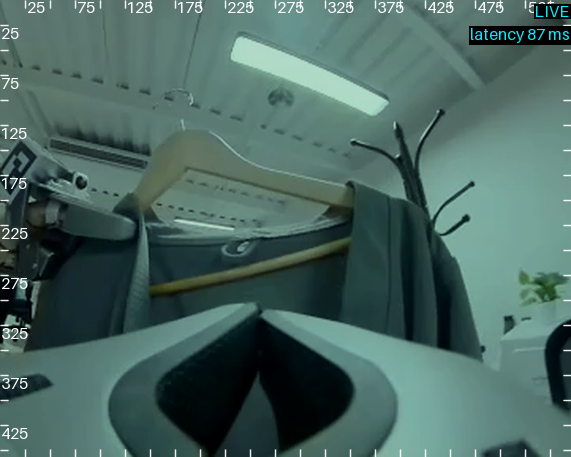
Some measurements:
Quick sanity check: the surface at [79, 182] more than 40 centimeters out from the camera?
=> no
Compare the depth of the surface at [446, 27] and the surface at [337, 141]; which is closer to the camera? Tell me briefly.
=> The surface at [446, 27] is the nearer one.
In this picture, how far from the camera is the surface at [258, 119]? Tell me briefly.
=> It's roughly 218 centimeters from the lens.
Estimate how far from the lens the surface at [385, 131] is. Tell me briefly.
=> 234 centimeters, roughly.
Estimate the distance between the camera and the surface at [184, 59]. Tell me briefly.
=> It's roughly 148 centimeters from the lens.
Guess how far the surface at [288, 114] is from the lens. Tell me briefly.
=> Around 217 centimeters.
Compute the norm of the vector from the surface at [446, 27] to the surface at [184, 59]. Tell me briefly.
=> roughly 201 centimeters
